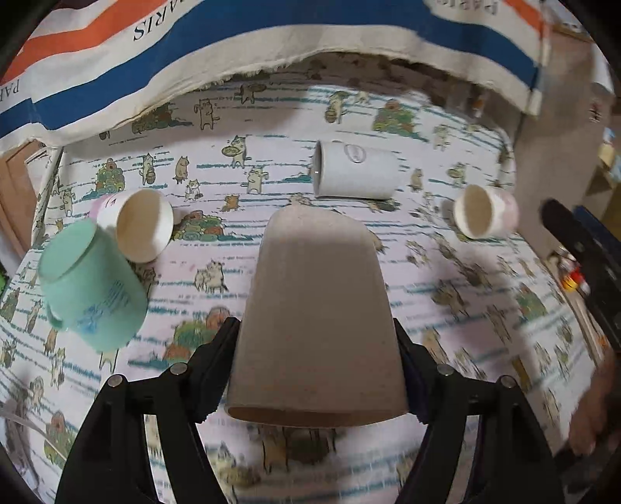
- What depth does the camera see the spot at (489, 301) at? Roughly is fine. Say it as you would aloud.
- twenty-two centimetres
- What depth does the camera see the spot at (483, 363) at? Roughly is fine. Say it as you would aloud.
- sixteen centimetres
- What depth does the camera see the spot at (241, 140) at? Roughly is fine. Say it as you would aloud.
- thirty-two centimetres
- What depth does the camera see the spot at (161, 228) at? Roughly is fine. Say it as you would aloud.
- twenty-four centimetres
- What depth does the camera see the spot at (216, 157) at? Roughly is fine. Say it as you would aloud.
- thirty-two centimetres
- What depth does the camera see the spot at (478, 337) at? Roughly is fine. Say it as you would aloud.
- eighteen centimetres
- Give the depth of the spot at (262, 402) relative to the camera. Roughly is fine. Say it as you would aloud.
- six centimetres
